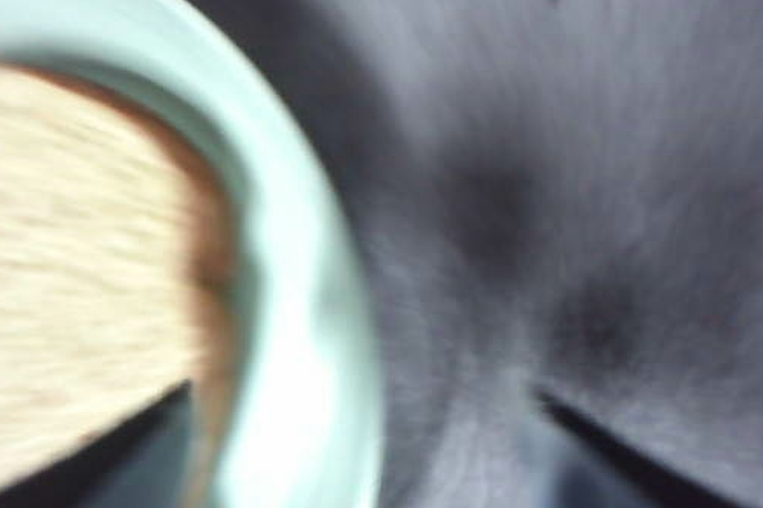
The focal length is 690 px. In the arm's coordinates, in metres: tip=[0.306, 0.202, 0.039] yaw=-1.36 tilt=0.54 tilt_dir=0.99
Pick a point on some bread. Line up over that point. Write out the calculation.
Bread: pixel (25, 279)
Where the gripper would land: (364, 393)
Error right in the picture ≈ -0.091 m
Error up in the picture ≈ 0.020 m
Picture right, in the arm's axes = (cos(yaw), sin(yaw)) = (cos(-1.36), sin(-1.36)) = (0.209, -0.978)
Picture up, in the arm's axes = (-sin(yaw), cos(yaw)) = (0.978, 0.209)
Move = error right · picture right + error up · picture up = -0.091 · (0.209, -0.978) + 0.020 · (0.978, 0.209) = (0.001, 0.093) m
Target = tip + move = (0.306, 0.202) + (0.001, 0.093) = (0.307, 0.295) m
Length of the move = √(0.001² + 0.093²) = 0.093 m
Lined up to begin with (within 0.02 m)? 0.093 ≥ 0.02, so no
